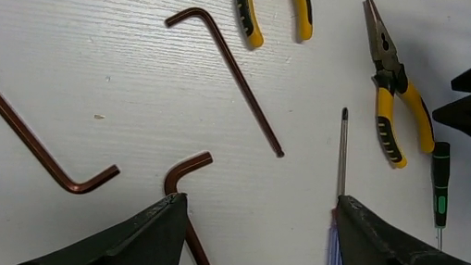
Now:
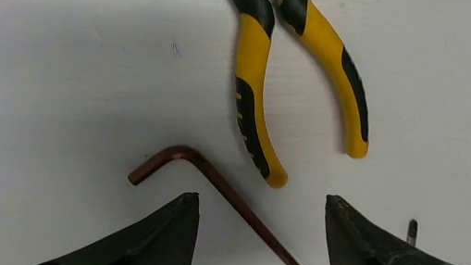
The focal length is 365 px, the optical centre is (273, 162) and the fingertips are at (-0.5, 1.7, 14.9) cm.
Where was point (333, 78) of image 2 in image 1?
out of view
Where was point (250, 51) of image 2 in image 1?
out of view
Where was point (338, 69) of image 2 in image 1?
out of view
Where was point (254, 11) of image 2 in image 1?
out of view
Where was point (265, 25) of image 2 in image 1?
out of view
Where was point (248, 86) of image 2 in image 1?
out of view
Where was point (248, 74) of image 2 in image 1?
out of view
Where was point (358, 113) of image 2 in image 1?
[306, 4]
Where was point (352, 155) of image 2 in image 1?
[302, 39]
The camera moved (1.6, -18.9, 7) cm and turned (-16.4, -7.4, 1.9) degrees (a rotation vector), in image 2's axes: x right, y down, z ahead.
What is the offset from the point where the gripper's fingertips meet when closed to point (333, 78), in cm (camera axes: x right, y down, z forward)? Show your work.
Same point in image 1: out of view, so can't triangulate
Estimated depth ≈ 17.3 cm
Right of the camera = (x − centre x) × depth / focal length = (333 − 273) × 17.3 / 365 = 2.8 cm
Down from the camera = (y − centre y) × depth / focal length = (78 − 162) × 17.3 / 365 = -4.0 cm
From the fingertips = (right, down, depth) − fingertips = (2.8, -4.0, 17.3) − (-0.5, 1.7, 14.9) = (3.3, -5.7, 2.4) cm
Is that point where the fingertips would close? no
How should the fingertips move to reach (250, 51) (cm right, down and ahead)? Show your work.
Same point in image 1: out of view, so can't triangulate
Estimated depth ≈ 15.6 cm
Right of the camera = (x − centre x) × depth / focal length = (250 − 273) × 15.6 / 365 = -1.0 cm
Down from the camera = (y − centre y) × depth / focal length = (51 − 162) × 15.6 / 365 = -4.7 cm
From the fingertips = (right, down, depth) − fingertips = (-1.0, -4.7, 15.6) − (-0.5, 1.7, 14.9) = (-0.5, -6.4, 0.7) cm
Is that point where the fingertips would close? no
